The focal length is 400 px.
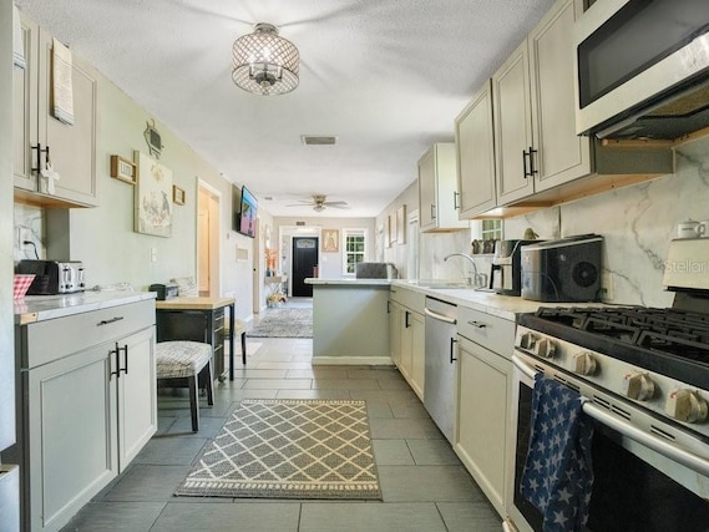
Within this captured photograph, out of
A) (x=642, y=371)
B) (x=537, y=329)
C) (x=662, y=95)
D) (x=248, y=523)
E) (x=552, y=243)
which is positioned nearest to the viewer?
(x=642, y=371)

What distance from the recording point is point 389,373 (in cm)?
369

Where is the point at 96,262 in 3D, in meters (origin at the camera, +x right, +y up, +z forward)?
(-1.61, 0.02, 2.41)

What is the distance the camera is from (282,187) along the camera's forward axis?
20.3 ft

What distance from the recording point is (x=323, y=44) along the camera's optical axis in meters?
2.12

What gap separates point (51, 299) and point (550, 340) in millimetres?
1898

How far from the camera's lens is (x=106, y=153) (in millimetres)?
2541

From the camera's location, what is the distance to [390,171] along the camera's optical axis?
507 cm

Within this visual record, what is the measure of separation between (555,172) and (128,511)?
7.45 ft

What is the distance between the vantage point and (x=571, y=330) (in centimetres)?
111

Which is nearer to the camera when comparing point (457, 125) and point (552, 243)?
point (552, 243)

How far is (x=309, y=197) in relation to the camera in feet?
23.5

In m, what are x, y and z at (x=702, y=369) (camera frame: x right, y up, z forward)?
(0.60, -0.18, 0.71)

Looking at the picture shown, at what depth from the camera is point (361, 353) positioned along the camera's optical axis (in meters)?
3.97

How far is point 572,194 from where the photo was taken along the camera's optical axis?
198cm

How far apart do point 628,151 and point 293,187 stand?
518 cm

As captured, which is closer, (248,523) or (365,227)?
(248,523)

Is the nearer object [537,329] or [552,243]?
[537,329]

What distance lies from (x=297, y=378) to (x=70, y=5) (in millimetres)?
2885

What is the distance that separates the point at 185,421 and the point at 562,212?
2.57 metres

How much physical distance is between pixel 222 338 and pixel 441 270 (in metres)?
2.43

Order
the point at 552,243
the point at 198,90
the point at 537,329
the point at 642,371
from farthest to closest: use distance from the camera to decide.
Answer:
the point at 198,90 → the point at 552,243 → the point at 537,329 → the point at 642,371

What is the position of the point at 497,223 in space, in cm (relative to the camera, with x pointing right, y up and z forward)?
(117, 35, 329)
